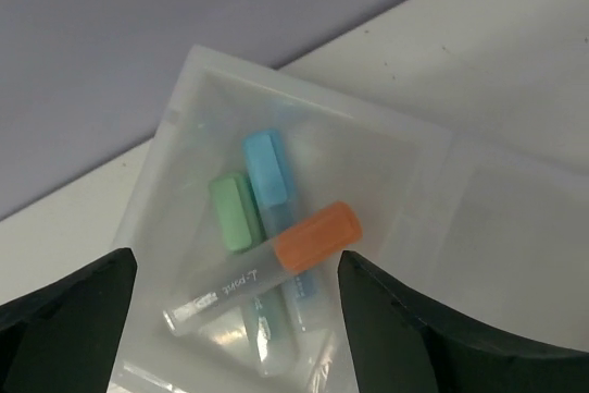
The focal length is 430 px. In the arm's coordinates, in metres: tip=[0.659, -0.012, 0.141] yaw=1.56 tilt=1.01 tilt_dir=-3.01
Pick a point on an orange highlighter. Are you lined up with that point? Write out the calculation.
Orange highlighter: pixel (320, 236)
Where the gripper would land if lowered straight down: (275, 260)
Gap right in the image ~ 0.025 m
Gap up in the image ~ 0.012 m
Image right, in the arm's axes = (cos(yaw), sin(yaw)) = (cos(1.56), sin(1.56)) = (0.011, 1.000)
Image up, in the arm's axes = (-sin(yaw), cos(yaw)) = (-1.000, 0.011)
Move = gap right * image right + gap up * image up = 0.025 * (0.011, 1.000) + 0.012 * (-1.000, 0.011) = (-0.012, 0.025) m
Target = tip + move = (0.659, -0.012) + (-0.012, 0.025) = (0.647, 0.013) m
Distance to move = sqrt((-0.012)**2 + 0.025**2) = 0.028 m
Lined up (within 0.02 m)? 0.028 >= 0.02, so no
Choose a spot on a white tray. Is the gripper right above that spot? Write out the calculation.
White tray: pixel (187, 68)
Where the gripper would land if lowered straight down: (275, 260)
Gap right in the image ~ -0.030 m
Gap up in the image ~ 0.087 m
Image right, in the arm's axes = (cos(yaw), sin(yaw)) = (cos(1.56), sin(1.56)) = (0.011, 1.000)
Image up, in the arm's axes = (-sin(yaw), cos(yaw)) = (-1.000, 0.011)
Move = gap right * image right + gap up * image up = -0.030 * (0.011, 1.000) + 0.087 * (-1.000, 0.011) = (-0.087, -0.029) m
Target = tip + move = (0.659, -0.012) + (-0.087, -0.029) = (0.572, -0.041) m
Distance to move = sqrt((-0.087)**2 + (-0.029)**2) = 0.092 m
Lined up (within 0.02 m)? 0.092 >= 0.02, so no
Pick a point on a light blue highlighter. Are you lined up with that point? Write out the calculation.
Light blue highlighter: pixel (268, 171)
Where the gripper would land if lowered straight down: (275, 260)
Gap right in the image ~ -0.004 m
Gap up in the image ~ 0.050 m
Image right, in the arm's axes = (cos(yaw), sin(yaw)) = (cos(1.56), sin(1.56)) = (0.011, 1.000)
Image up, in the arm's axes = (-sin(yaw), cos(yaw)) = (-1.000, 0.011)
Move = gap right * image right + gap up * image up = -0.004 * (0.011, 1.000) + 0.050 * (-1.000, 0.011) = (-0.050, -0.003) m
Target = tip + move = (0.659, -0.012) + (-0.050, -0.003) = (0.609, -0.015) m
Distance to move = sqrt((-0.050)**2 + (-0.003)**2) = 0.050 m
Lined up (within 0.02 m)? 0.050 >= 0.02, so no
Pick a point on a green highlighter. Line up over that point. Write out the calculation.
Green highlighter: pixel (234, 212)
Where the gripper would land if lowered straight down: (275, 260)
Gap right in the image ~ -0.024 m
Gap up in the image ~ 0.027 m
Image right, in the arm's axes = (cos(yaw), sin(yaw)) = (cos(1.56), sin(1.56)) = (0.011, 1.000)
Image up, in the arm's axes = (-sin(yaw), cos(yaw)) = (-1.000, 0.011)
Move = gap right * image right + gap up * image up = -0.024 * (0.011, 1.000) + 0.027 * (-1.000, 0.011) = (-0.027, -0.024) m
Target = tip + move = (0.659, -0.012) + (-0.027, -0.024) = (0.632, -0.036) m
Distance to move = sqrt((-0.027)**2 + (-0.024)**2) = 0.036 m
Lined up to begin with (within 0.02 m)? 0.036 >= 0.02, so no
